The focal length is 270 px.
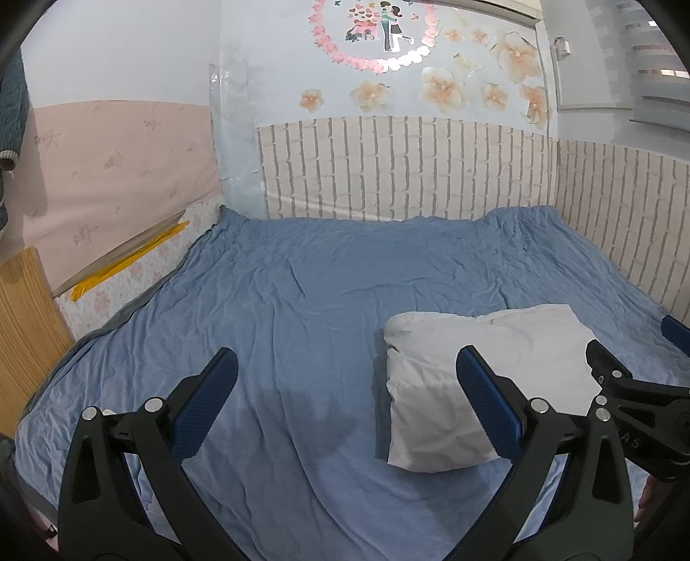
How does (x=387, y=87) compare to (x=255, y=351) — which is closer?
(x=255, y=351)

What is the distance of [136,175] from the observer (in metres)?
0.730

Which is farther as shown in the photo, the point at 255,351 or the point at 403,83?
the point at 403,83

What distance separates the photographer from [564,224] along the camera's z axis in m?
1.083

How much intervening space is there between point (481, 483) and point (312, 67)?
5.505 ft

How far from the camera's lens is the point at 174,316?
2.332ft

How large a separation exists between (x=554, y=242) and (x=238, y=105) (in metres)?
1.810

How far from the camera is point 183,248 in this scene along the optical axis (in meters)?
1.074

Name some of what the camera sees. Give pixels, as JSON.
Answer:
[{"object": "pink padded board", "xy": [116, 172]}]

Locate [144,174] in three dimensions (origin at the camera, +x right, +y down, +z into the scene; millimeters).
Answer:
(-769, -406, 769)

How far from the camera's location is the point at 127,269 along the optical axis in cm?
73.1

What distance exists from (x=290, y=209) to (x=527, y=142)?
1.461 metres

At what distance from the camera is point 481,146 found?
1.161 metres

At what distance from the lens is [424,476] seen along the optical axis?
1.075ft

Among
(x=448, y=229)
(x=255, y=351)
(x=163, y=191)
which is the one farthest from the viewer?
(x=448, y=229)

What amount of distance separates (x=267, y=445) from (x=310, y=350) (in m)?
0.261

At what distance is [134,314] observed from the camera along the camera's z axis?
701 millimetres

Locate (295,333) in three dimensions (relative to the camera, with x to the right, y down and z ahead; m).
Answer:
(-0.123, 0.141, 0.680)
